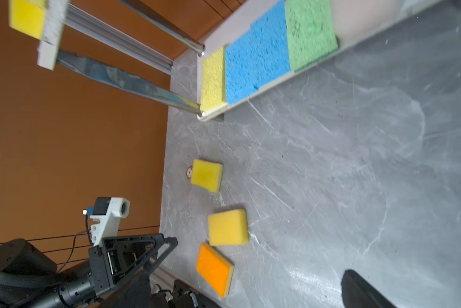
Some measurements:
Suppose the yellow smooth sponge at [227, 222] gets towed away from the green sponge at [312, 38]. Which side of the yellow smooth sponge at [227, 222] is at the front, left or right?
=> Left
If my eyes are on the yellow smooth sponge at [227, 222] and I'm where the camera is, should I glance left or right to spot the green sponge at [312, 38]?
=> Right
